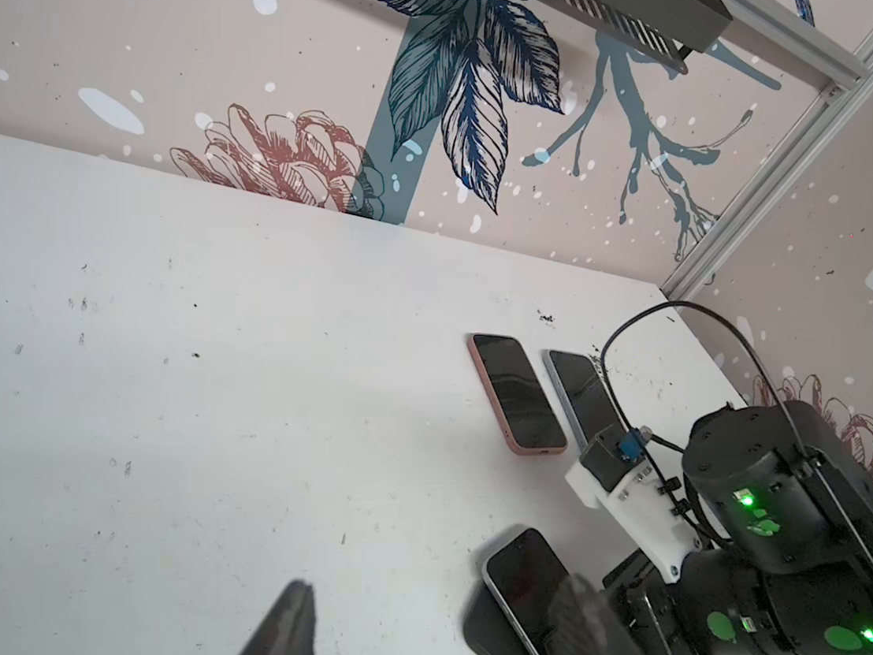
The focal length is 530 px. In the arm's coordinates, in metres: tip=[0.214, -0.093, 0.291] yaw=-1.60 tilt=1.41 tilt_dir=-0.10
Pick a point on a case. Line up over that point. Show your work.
Case: pixel (499, 647)
Going straight down, the gripper lands: below the picture
Offset right in the picture ≈ 0.178 m
Offset up in the picture ≈ 0.122 m
Picture right, in the arm's axes = (cos(yaw), sin(yaw)) = (cos(-1.60), sin(-1.60)) = (-0.029, -1.000)
Picture up, in the arm's axes = (-sin(yaw), cos(yaw)) = (1.000, -0.029)
Move = offset right × picture right + offset up × picture up = 0.178 × (-0.029, -1.000) + 0.122 × (1.000, -0.029) = (0.117, -0.182) m
Goal = tip + move = (0.214, -0.093) + (0.117, -0.182) = (0.331, -0.275) m
Distance to move = √(0.117² + (-0.182)²) = 0.216 m
Lined up already (within 0.02 m)? 0.216 ≥ 0.02, so no
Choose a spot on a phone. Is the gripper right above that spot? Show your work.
Phone: pixel (525, 578)
Going straight down, the gripper lands: below the picture
Offset right in the picture ≈ 0.209 m
Offset up in the picture ≈ 0.175 m
Picture right, in the arm's axes = (cos(yaw), sin(yaw)) = (cos(-1.60), sin(-1.60)) = (-0.029, -1.000)
Picture up, in the arm's axes = (-sin(yaw), cos(yaw)) = (1.000, -0.029)
Move = offset right × picture right + offset up × picture up = 0.209 × (-0.029, -1.000) + 0.175 × (1.000, -0.029) = (0.169, -0.214) m
Goal = tip + move = (0.214, -0.093) + (0.169, -0.214) = (0.383, -0.307) m
Distance to move = √(0.169² + (-0.214)²) = 0.273 m
Lined up (within 0.02 m)? 0.273 ≥ 0.02, so no
